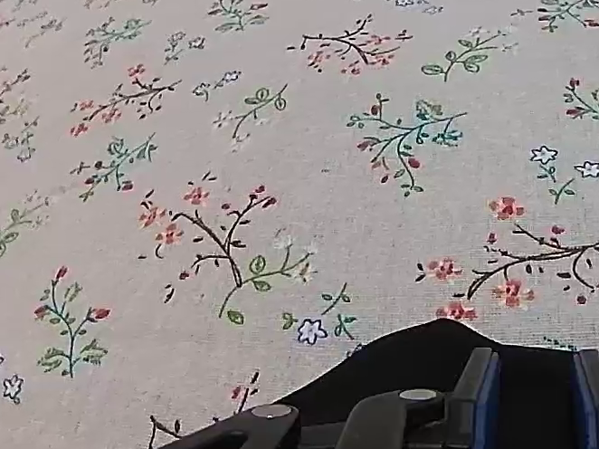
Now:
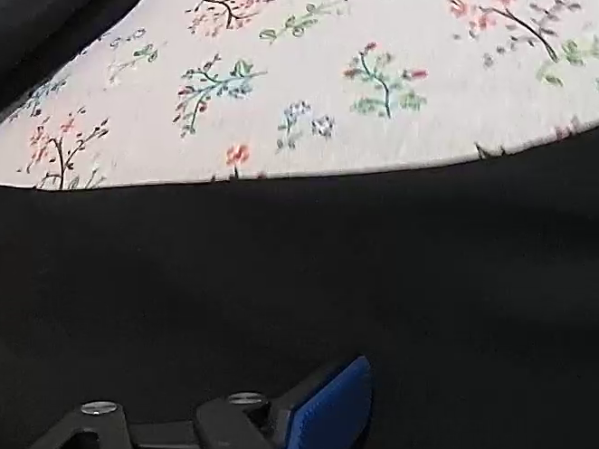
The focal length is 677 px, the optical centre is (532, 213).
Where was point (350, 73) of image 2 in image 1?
[40, 312]
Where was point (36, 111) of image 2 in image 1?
out of view
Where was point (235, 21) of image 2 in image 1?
out of view
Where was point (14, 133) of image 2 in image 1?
out of view
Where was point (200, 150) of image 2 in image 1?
out of view
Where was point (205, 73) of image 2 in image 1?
out of view
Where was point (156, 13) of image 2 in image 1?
out of view
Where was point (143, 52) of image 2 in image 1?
out of view
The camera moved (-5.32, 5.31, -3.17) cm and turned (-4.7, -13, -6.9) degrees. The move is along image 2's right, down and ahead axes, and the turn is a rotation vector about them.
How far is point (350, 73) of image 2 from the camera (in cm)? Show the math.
In image 1: (40, 312)
Lens distortion: too large to triangulate
Estimated depth ≈ 24.8 cm
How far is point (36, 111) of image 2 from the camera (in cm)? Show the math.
In image 1: out of view, so can't triangulate
Estimated depth ≈ 26.6 cm
